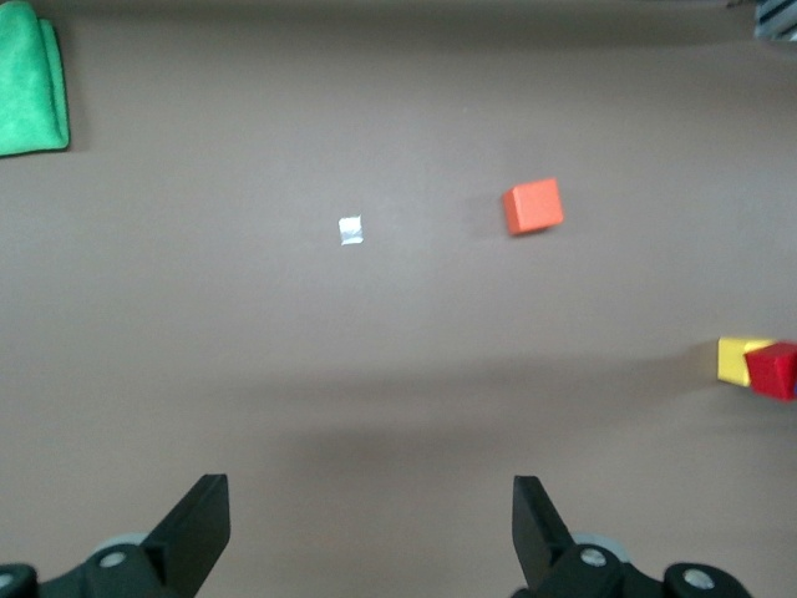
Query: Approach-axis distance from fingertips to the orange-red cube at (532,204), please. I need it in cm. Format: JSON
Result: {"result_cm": 38}
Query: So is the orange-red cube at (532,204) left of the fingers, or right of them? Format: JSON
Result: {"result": "right"}
